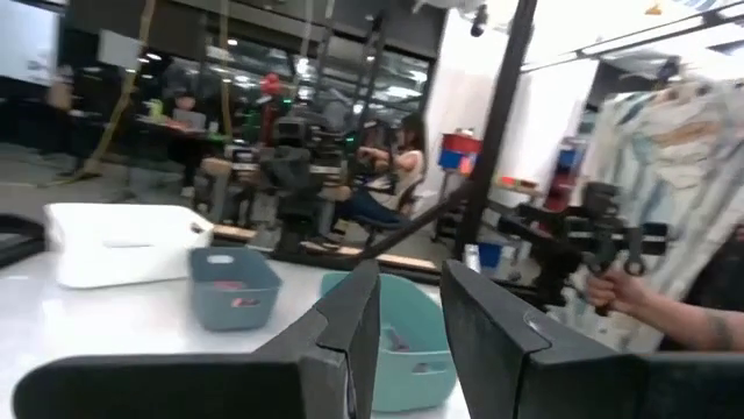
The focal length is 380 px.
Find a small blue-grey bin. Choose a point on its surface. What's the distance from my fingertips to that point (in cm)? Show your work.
Where the fingertips would meet: at (410, 278), depth ≈ 11.0 cm
Small blue-grey bin: at (238, 296), depth ≈ 48.0 cm
Forward = object depth − fingertip depth = 48.0 − 11.0 = 37.0 cm
Right of the fingertips ≈ -18.5 cm
Down from the fingertips ≈ 8.7 cm
Straight-line distance = √(forward² + right² + down²) = √(37.0² + (-18.5)² + 8.7²) = 42.3 cm
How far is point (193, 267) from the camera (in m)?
0.580
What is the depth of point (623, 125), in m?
2.789
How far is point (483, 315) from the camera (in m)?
0.075
